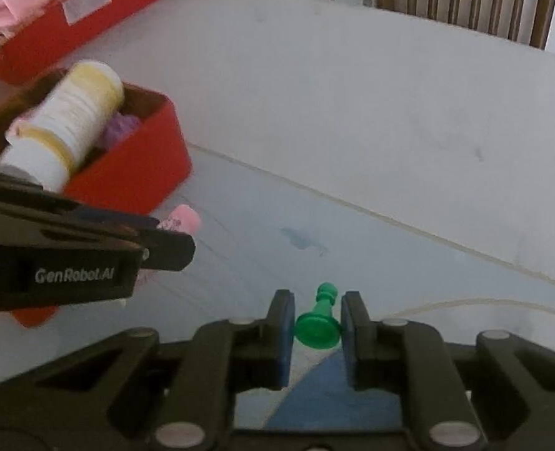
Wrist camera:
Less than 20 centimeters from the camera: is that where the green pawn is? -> yes
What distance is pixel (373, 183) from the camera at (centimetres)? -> 32.1 centimeters
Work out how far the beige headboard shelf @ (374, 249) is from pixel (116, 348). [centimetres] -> no beige headboard shelf in this image
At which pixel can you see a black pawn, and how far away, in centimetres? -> can't see any black pawn
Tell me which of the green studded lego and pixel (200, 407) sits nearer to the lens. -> can't see any green studded lego
